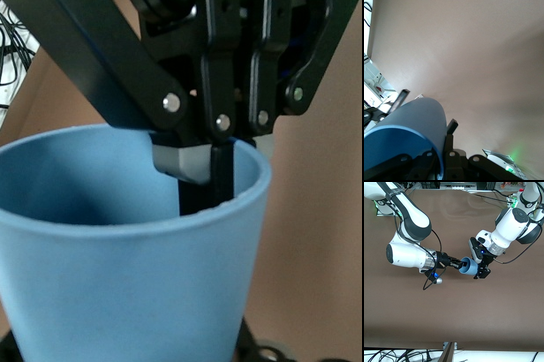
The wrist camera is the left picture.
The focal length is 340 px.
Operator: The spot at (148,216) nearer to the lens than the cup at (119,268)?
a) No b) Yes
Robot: a
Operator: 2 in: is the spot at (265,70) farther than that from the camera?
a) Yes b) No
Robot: a
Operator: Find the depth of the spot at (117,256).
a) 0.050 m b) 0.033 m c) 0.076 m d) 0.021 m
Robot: c
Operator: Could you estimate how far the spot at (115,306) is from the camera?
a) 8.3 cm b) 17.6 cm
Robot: a
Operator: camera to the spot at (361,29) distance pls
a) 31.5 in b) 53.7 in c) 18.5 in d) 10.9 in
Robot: c
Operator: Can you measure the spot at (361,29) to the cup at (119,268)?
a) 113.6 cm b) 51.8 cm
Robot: b
